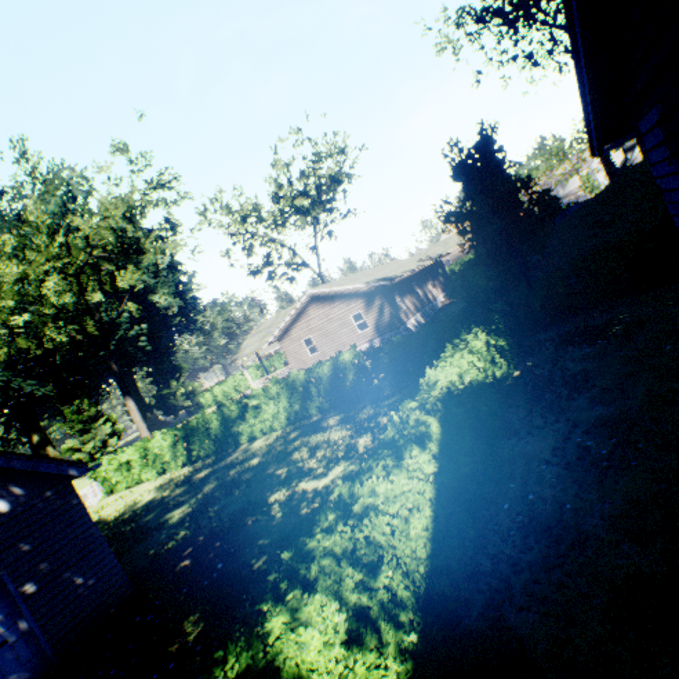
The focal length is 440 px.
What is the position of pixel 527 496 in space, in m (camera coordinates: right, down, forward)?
(3.00, 2.49, 6.90)

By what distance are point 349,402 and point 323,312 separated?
14680 millimetres

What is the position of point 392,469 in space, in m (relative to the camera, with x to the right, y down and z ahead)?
(0.69, 1.68, 5.69)

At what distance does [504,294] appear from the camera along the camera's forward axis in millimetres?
16433

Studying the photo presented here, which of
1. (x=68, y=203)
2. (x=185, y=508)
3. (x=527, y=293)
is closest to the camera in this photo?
(x=527, y=293)

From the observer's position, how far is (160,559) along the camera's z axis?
1304cm

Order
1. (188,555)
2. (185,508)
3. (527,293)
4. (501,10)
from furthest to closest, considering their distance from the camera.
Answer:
(501,10) → (185,508) → (527,293) → (188,555)

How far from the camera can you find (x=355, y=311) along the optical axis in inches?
1320

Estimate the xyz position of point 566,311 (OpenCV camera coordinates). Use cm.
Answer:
(864, -107, 1635)

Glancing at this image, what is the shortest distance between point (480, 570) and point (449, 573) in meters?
0.63

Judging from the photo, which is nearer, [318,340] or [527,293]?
[527,293]

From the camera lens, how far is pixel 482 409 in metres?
9.11

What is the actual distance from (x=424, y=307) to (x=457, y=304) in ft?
9.82

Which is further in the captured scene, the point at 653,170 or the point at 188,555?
the point at 188,555

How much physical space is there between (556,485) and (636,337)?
6.23m

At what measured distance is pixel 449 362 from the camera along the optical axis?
33.7ft

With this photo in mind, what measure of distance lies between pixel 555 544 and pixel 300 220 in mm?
47903

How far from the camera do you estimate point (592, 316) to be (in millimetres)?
14485

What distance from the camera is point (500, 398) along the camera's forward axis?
10906 mm

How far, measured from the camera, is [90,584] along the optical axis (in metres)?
10.9

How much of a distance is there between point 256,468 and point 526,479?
41.4 ft

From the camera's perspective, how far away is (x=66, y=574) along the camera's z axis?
34.9 ft
